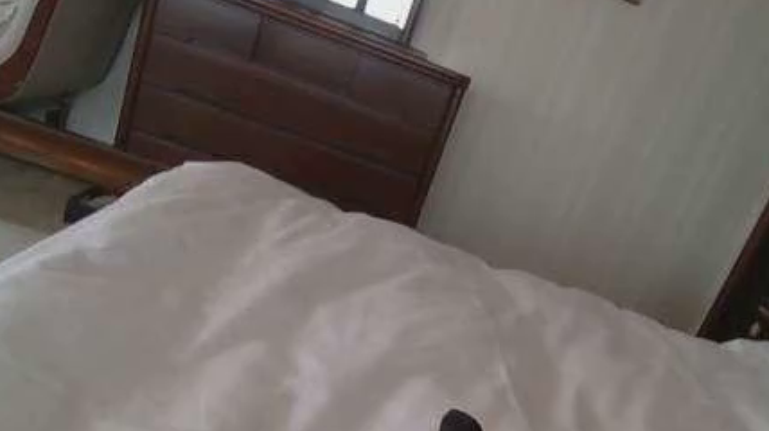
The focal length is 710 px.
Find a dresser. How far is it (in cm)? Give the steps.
Pixel: (259, 81)
Edge pixels: (133, 57), (447, 137)
Apparent size = √((447 − 133)² + (137 − 57)²) = 324 px
Actual size ≈ 112.9 cm
Depth = focal length × actual size ÷ apparent size = 710 × 112.9 ÷ 324 = 247.4 cm
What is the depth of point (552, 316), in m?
1.047
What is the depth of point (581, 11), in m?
2.928
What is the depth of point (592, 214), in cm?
325.1
